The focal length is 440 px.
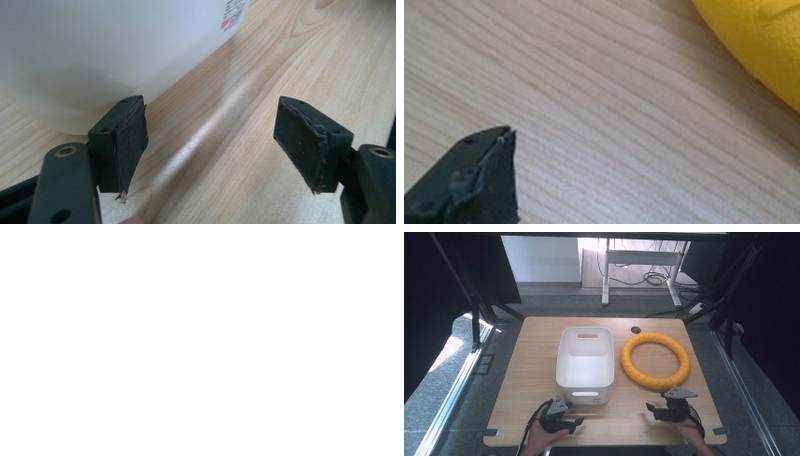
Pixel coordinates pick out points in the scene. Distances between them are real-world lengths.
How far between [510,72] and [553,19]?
33 mm

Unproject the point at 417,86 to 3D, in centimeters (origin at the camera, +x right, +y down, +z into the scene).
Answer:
(-7.1, -1.0, 17.5)

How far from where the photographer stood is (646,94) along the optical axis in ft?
0.542

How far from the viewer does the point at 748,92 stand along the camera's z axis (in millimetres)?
163

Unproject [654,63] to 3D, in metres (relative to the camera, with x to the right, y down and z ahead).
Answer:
(0.021, -0.019, 0.174)

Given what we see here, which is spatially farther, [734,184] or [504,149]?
[734,184]

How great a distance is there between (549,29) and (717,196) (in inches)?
3.85

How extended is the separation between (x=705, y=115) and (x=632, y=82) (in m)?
0.030

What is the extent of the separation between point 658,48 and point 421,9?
106mm

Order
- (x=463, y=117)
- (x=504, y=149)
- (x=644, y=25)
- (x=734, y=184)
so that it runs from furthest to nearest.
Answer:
(x=644, y=25)
(x=463, y=117)
(x=734, y=184)
(x=504, y=149)

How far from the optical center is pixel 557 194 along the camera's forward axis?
14.4 cm

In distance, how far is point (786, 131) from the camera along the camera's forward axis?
152mm

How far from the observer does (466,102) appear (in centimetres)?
16.9

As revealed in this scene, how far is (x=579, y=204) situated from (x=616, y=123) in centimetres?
3.3

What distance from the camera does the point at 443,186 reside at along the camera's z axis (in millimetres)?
72

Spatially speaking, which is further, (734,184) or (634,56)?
(634,56)

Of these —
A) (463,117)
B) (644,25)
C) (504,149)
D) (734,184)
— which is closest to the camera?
(504,149)

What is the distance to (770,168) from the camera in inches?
5.69

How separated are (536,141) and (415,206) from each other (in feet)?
0.297

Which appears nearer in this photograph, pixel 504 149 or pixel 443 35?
pixel 504 149

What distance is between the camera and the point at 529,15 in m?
0.193

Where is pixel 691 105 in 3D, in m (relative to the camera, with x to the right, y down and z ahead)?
(0.033, -0.003, 0.161)

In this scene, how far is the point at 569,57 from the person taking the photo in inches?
6.99
